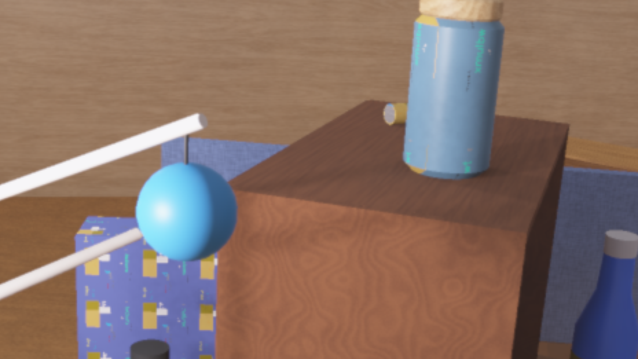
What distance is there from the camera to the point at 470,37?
0.66 m

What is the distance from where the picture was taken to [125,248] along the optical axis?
0.86 metres

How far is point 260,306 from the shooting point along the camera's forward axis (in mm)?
644

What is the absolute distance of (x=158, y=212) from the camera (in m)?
0.40

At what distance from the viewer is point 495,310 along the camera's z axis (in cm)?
59.3

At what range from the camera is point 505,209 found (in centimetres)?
62.3

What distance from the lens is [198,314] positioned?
0.88m
